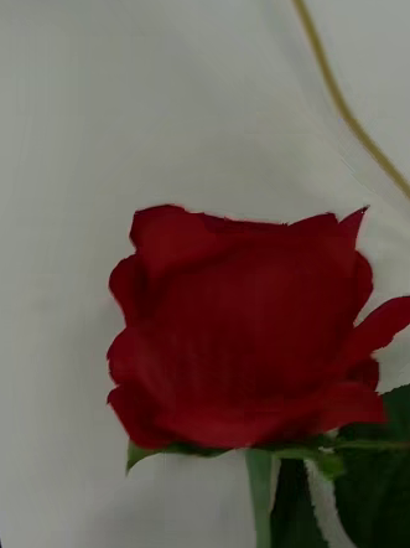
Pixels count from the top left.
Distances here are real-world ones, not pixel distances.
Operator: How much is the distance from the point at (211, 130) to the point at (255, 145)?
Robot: 0.7 in
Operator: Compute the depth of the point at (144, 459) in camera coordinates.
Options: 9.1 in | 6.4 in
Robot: 6.4 in
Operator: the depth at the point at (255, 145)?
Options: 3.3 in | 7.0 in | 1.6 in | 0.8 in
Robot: 7.0 in
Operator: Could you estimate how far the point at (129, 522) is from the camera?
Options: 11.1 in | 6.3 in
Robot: 6.3 in
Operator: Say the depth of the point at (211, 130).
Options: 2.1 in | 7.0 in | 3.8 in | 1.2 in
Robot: 7.0 in
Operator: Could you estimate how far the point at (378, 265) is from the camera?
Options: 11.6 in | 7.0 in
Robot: 7.0 in
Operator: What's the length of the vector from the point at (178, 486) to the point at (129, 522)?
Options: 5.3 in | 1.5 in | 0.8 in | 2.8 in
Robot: 0.8 in
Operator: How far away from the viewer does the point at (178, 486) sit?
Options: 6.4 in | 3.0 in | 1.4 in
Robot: 6.4 in
